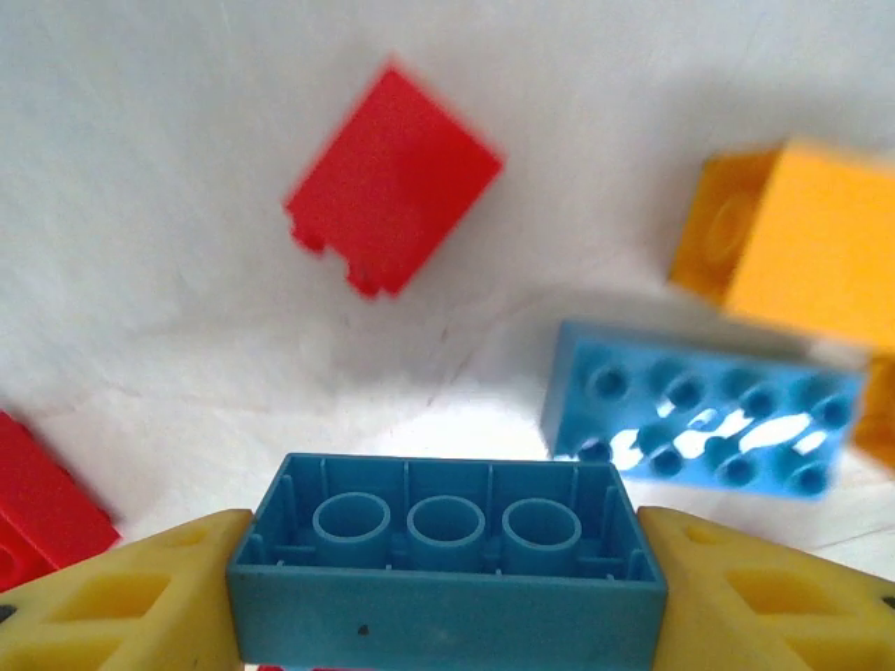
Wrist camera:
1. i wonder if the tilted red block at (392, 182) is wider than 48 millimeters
No
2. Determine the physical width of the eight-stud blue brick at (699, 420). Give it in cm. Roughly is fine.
~3 centimeters
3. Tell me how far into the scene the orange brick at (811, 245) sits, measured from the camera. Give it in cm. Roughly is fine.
~10 centimeters
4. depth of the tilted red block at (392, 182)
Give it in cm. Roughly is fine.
~11 centimeters
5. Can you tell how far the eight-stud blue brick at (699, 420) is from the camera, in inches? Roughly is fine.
~5 inches
